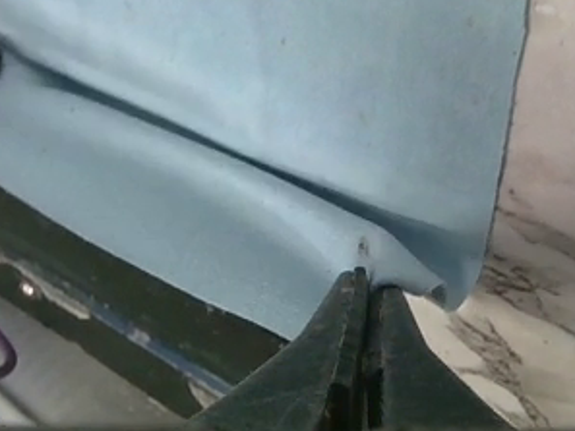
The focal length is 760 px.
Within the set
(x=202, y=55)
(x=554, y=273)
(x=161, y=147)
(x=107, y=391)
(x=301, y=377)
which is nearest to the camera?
(x=301, y=377)

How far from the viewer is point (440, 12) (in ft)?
0.380

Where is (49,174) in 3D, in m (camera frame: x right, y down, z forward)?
(-0.058, -0.010, 0.198)

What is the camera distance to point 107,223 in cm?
19.7

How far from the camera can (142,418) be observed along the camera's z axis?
0.445m

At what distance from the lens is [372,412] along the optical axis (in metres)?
0.087

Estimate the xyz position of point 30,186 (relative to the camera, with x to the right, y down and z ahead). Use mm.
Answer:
(-63, -7, 201)

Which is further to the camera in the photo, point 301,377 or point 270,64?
point 270,64

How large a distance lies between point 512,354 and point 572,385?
0.015 metres

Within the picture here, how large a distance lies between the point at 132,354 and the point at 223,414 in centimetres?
28.5

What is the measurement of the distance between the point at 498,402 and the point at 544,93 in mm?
98

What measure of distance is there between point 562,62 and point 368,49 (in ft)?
0.117

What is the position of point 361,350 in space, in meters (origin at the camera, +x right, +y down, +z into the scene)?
(0.010, 0.019, 0.106)

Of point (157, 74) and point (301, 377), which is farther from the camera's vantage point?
point (157, 74)

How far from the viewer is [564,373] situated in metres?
0.158

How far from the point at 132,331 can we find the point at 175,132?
0.179m

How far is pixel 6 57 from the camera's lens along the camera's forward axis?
20.3 centimetres

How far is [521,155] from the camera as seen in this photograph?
0.126m

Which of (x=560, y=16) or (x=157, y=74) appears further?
(x=157, y=74)

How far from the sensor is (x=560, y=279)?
13.9cm

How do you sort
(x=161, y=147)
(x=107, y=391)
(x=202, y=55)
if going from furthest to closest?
(x=107, y=391), (x=161, y=147), (x=202, y=55)

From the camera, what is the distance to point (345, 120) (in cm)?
14.6

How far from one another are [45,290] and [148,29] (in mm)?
243
